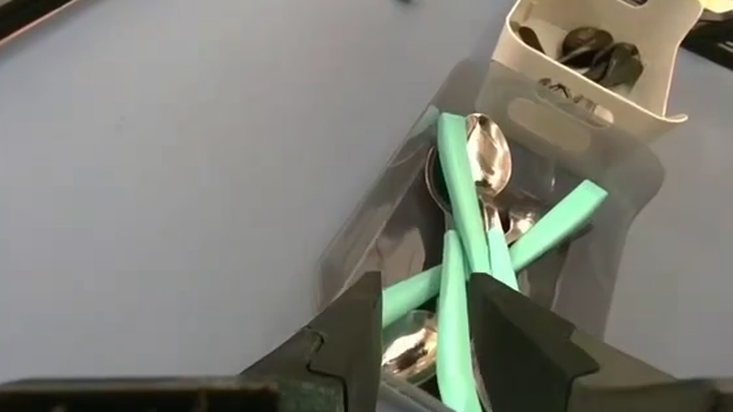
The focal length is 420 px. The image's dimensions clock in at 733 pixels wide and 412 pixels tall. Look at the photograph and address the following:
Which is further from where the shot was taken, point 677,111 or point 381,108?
point 677,111

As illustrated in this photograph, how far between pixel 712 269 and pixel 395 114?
27.2cm

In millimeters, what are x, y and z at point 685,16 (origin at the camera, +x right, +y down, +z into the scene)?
(280, -166, 356)

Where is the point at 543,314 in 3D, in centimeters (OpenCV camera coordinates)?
(3.3, 2.1, 7.8)

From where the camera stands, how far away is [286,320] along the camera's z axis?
0.238 meters

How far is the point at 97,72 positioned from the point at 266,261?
18.6 cm

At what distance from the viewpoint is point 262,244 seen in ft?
0.849

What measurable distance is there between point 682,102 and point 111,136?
1.641 ft

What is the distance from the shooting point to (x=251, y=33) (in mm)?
349

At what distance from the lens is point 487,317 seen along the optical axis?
87 millimetres

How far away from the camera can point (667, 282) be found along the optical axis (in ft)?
0.960

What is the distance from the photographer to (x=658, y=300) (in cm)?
28.4

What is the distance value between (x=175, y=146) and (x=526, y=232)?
0.233 m

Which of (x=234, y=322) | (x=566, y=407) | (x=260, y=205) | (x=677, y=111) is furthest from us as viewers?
(x=677, y=111)

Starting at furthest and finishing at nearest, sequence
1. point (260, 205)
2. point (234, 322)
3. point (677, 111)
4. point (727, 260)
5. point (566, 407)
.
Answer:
point (677, 111) → point (727, 260) → point (260, 205) → point (234, 322) → point (566, 407)

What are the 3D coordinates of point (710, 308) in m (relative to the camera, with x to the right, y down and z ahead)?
(0.248, 0.074, 0.287)

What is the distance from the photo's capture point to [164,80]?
1.017 ft

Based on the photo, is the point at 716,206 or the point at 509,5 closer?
the point at 716,206

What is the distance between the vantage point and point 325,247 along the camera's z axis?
0.869 feet

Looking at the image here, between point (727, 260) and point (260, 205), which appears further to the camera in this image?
point (727, 260)

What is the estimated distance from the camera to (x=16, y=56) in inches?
11.75

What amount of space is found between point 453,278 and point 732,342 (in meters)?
0.221

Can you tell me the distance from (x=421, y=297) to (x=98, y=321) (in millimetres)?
171
